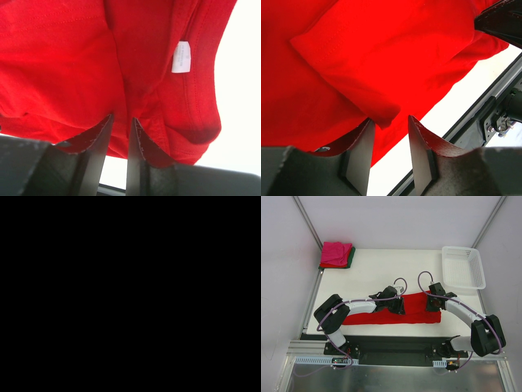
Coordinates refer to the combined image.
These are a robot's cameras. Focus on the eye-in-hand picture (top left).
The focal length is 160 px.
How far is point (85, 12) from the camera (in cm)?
12.0
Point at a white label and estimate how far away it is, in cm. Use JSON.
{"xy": [180, 57], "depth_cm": 12.3}
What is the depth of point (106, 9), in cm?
12.0
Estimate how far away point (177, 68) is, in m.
0.128
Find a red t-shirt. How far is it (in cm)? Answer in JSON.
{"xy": [61, 61], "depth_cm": 15.0}
